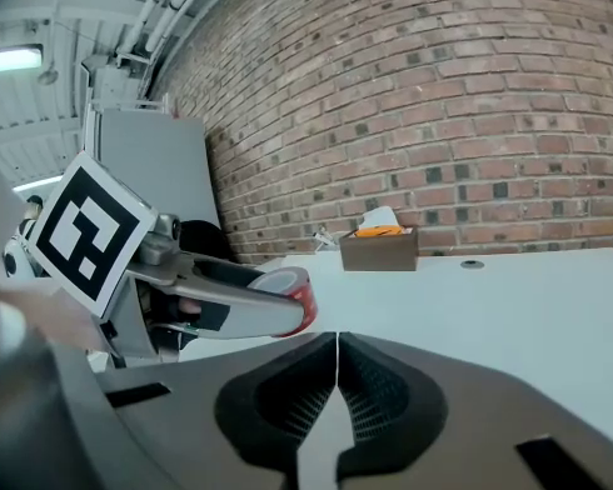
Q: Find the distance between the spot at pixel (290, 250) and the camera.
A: 0.814 m
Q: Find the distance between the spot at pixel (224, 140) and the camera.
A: 0.885 m
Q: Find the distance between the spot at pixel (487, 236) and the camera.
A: 0.378 m
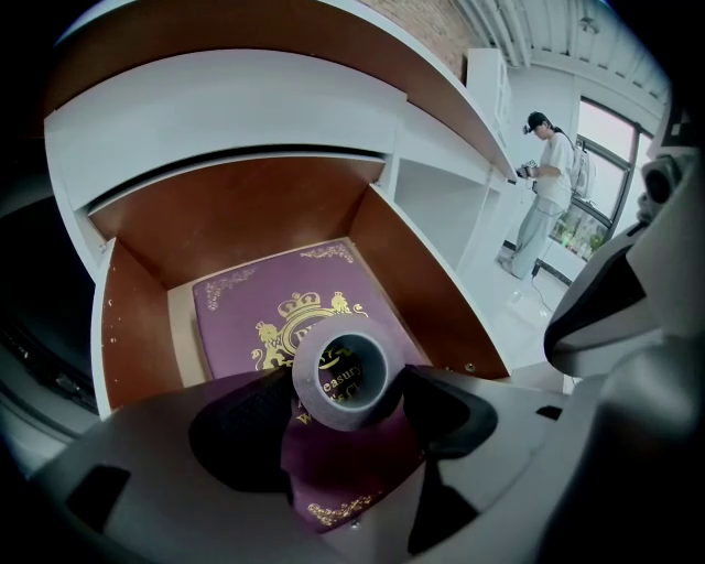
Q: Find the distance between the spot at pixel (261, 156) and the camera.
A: 0.097 m
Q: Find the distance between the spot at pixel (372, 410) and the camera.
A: 0.080 m
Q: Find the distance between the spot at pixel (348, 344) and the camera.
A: 0.103 m
